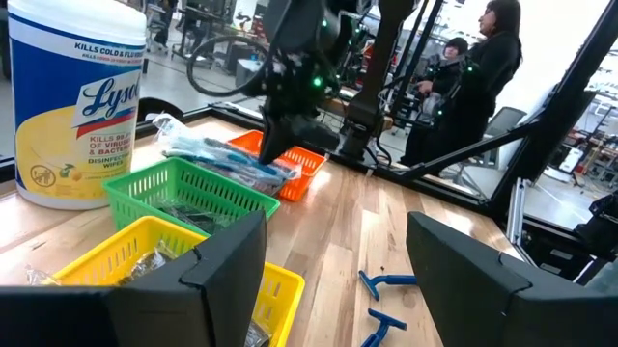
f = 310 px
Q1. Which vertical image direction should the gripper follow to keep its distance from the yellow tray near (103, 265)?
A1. up

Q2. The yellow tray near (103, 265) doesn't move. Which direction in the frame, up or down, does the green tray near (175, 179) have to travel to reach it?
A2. down

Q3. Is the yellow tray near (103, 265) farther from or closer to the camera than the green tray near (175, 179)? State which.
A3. closer

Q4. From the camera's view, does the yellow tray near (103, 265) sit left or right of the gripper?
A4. left

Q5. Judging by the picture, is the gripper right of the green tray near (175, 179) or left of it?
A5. right

